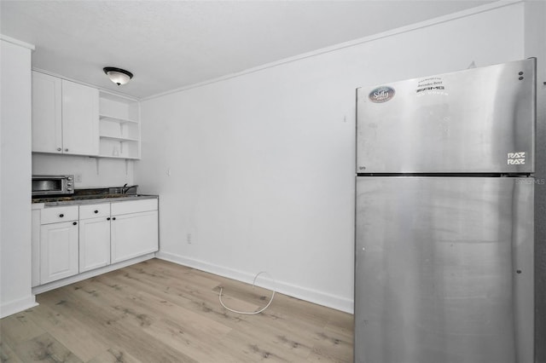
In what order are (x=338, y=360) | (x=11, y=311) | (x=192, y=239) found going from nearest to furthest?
1. (x=338, y=360)
2. (x=11, y=311)
3. (x=192, y=239)

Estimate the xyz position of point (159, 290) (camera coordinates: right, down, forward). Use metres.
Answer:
(-1.19, 1.14, 2.44)

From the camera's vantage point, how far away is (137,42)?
6.84ft

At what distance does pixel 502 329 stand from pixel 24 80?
12.3 feet

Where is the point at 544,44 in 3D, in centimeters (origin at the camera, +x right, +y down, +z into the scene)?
(154, -77, 132)

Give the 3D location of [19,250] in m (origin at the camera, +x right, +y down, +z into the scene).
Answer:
(-2.27, 0.62, 2.09)

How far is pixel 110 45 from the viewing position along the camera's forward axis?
2139mm

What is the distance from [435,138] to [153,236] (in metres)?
3.51

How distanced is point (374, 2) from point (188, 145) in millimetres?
2486

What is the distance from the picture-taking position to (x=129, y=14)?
1.74 meters

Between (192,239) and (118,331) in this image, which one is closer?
(118,331)

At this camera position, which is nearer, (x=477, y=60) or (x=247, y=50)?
(x=477, y=60)

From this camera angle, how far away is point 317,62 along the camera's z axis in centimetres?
223

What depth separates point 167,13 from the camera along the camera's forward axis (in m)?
1.72

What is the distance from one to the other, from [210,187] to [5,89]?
6.49 feet

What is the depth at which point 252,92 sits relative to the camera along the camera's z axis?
2.59 meters

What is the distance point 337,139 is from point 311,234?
0.94 metres

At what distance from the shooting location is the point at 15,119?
2068 millimetres

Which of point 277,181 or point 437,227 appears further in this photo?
point 277,181

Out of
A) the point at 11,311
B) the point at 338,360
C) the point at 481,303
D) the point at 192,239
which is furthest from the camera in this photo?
the point at 192,239

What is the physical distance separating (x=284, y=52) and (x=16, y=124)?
251 cm

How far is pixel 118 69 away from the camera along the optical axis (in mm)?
2572

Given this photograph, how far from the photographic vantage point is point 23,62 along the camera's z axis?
6.89ft
